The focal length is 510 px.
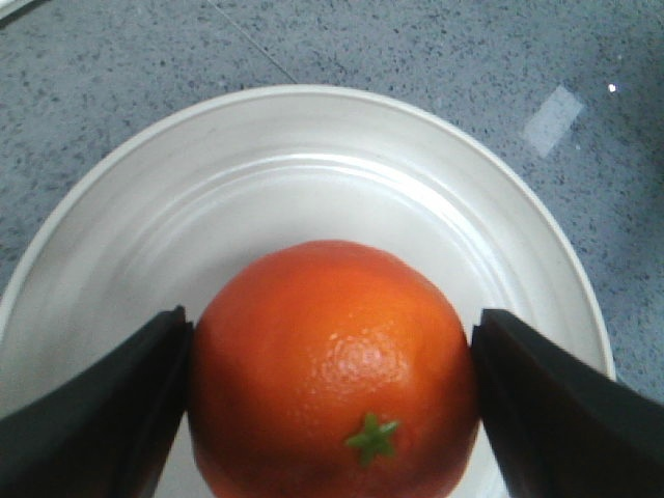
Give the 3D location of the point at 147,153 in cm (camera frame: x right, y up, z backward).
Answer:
(-5.9, 2.3, -16.4)

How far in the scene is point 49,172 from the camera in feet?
0.587

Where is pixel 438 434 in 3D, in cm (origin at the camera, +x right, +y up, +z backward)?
(1.9, -3.8, -9.4)

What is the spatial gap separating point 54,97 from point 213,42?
0.063m

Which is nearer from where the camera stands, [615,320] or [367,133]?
[367,133]

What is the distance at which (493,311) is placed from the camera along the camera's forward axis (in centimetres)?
10.7

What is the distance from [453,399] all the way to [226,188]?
0.121 meters

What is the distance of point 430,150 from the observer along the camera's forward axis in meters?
0.199

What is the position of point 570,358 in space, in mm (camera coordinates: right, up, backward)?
(40, -22, -87)

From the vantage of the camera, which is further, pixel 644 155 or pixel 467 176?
pixel 644 155

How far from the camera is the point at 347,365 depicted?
0.297 feet

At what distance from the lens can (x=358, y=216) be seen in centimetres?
20.4

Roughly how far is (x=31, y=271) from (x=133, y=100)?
78 mm

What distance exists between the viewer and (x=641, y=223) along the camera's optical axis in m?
0.237

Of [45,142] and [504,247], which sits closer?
[45,142]

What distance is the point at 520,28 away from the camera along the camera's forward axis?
9.90 inches

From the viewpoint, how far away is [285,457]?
3.47 inches

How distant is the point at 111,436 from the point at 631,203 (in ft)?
0.786

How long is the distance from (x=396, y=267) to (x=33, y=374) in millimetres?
116

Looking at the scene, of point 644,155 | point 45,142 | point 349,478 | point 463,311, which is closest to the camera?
point 349,478

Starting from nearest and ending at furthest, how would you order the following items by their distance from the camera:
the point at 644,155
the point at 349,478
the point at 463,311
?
1. the point at 349,478
2. the point at 463,311
3. the point at 644,155

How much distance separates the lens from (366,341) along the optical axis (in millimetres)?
93

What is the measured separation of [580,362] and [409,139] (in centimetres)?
12.6
